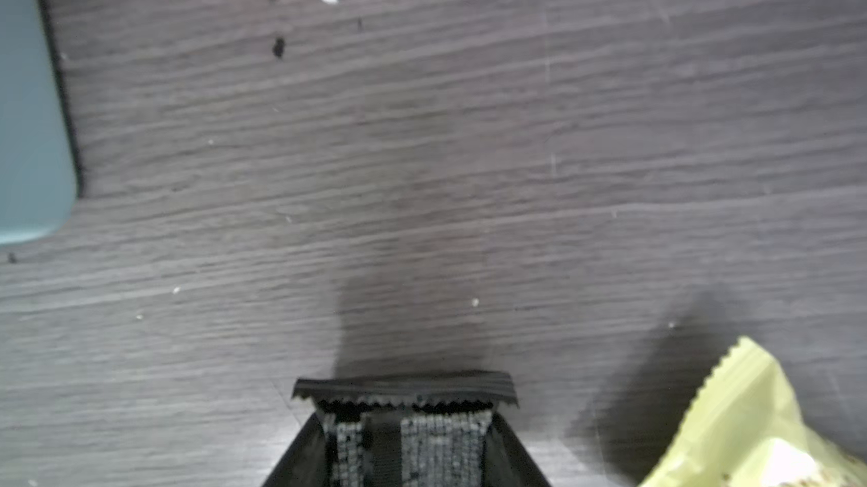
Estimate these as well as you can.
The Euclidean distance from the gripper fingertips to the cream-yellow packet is 8 centimetres.
